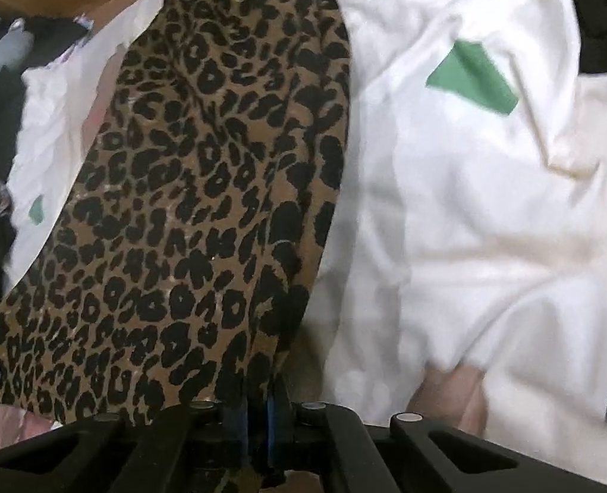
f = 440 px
- From this vantage point, how far off is the surface at (397, 338), in cm? A rough figure will do. Answer in JSON.
- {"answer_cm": 19}
- For this image, is the surface at (581, 335) less than 20 centimeters away from the camera? Answer in JSON.
- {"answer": true}
- Who is nearer to the camera, the surface at (477, 204) or the surface at (452, 490)? Answer in JSON.
- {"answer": "surface at (452, 490)"}
